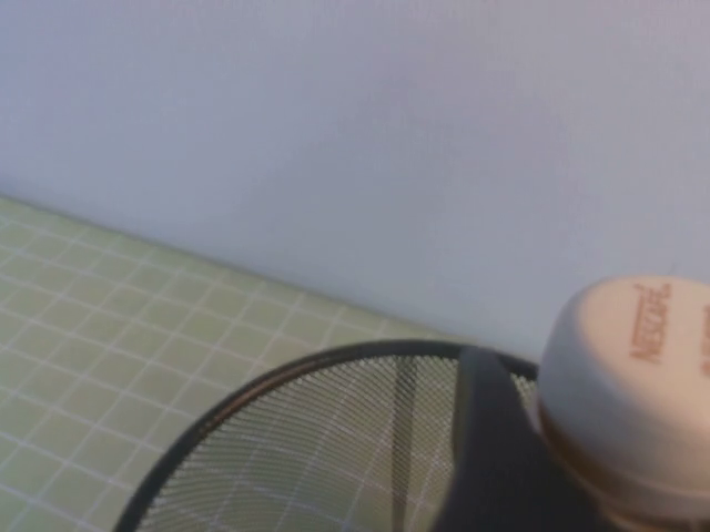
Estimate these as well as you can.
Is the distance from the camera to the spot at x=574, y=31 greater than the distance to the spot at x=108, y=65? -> no
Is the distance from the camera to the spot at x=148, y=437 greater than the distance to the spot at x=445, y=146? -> yes
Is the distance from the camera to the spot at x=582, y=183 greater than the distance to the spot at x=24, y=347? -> no
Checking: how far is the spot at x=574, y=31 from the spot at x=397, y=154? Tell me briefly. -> It comes to 17.5 centimetres.
